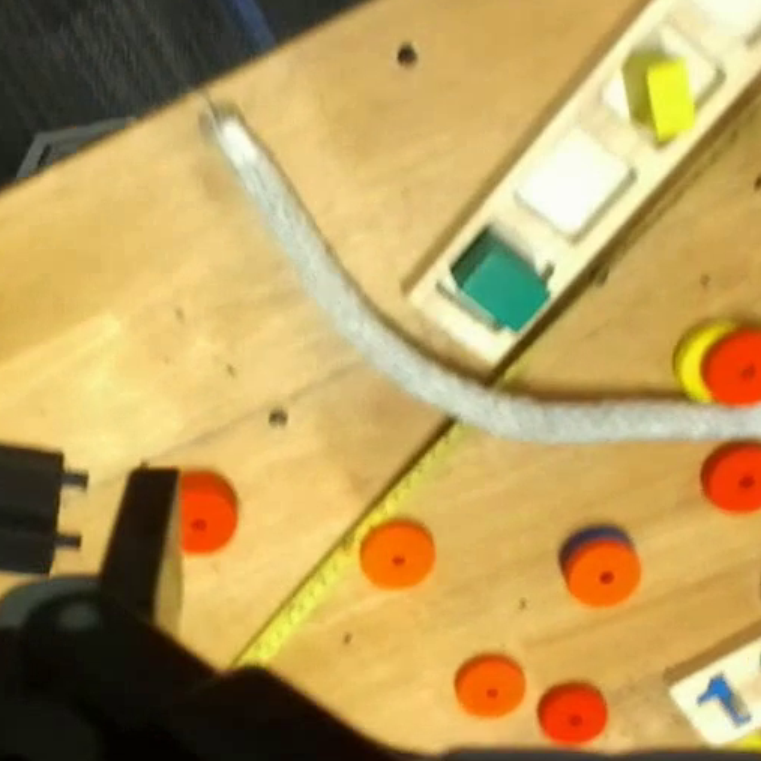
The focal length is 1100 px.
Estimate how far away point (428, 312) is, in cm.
49.6
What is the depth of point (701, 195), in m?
0.480
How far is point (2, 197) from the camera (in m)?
0.476
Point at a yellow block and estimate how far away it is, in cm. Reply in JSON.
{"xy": [652, 69], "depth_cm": 43.2}
